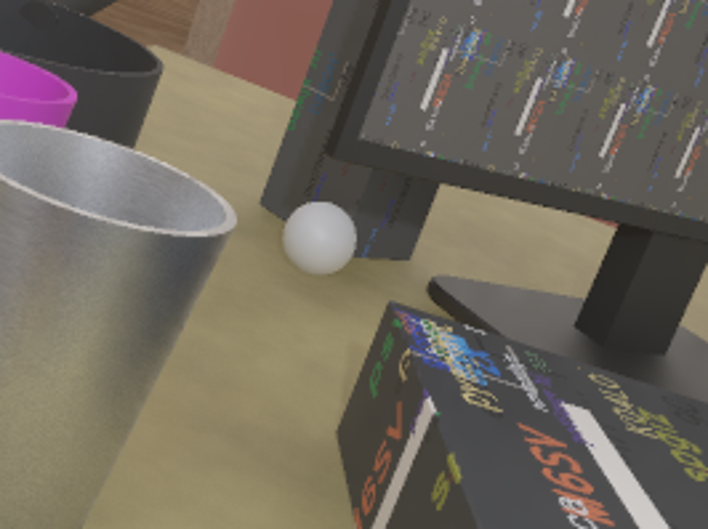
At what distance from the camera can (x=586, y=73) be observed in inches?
23.00

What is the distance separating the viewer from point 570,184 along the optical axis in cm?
61.1

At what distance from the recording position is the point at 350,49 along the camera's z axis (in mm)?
705

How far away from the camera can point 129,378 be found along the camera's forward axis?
310 millimetres

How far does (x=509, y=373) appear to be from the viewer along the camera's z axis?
1.392 feet

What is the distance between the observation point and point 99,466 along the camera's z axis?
324 mm

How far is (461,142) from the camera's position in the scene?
56.1cm

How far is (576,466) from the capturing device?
0.365 metres
